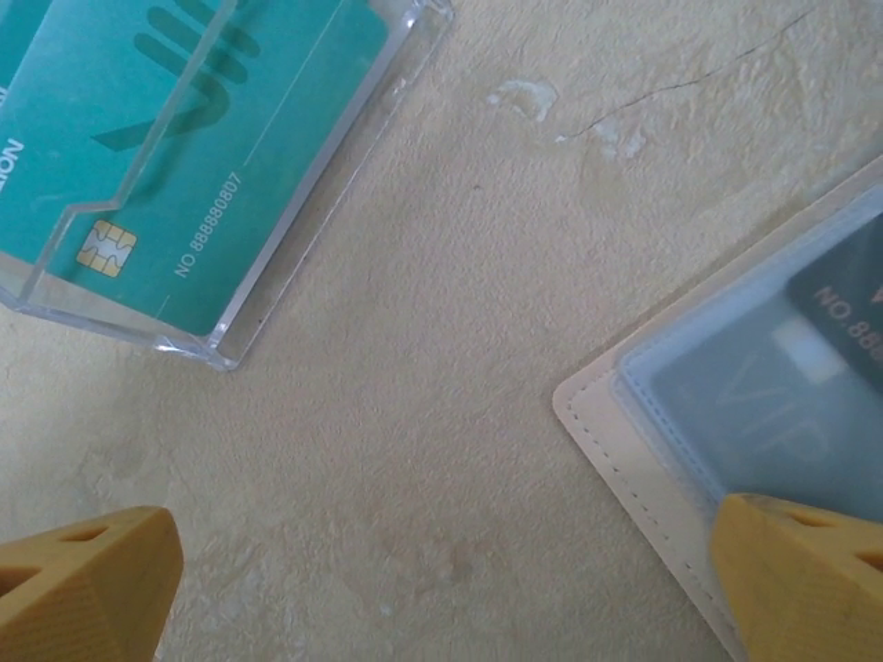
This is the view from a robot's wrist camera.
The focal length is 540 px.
Q: In the camera image, is it false that the teal plastic card at 173,255 isn't on the dark VIP credit card at 835,293's left?
A) yes
B) no
A: A)
Q: If someone looked at this image through the back of the sheet, on which side of the dark VIP credit card at 835,293 would they see the teal plastic card at 173,255, right or left?
A) left
B) right
A: B)
